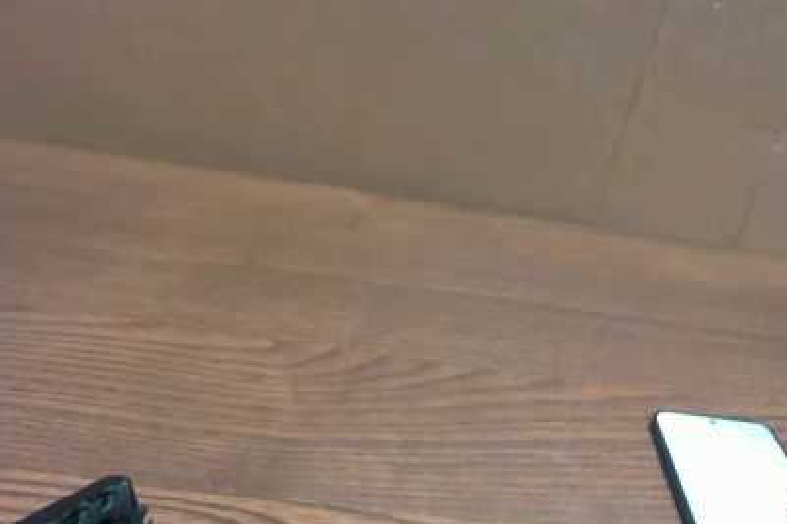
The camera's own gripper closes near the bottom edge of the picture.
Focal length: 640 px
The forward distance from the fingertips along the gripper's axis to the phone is 19.5 cm.
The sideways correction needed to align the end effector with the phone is 15.0 cm right.
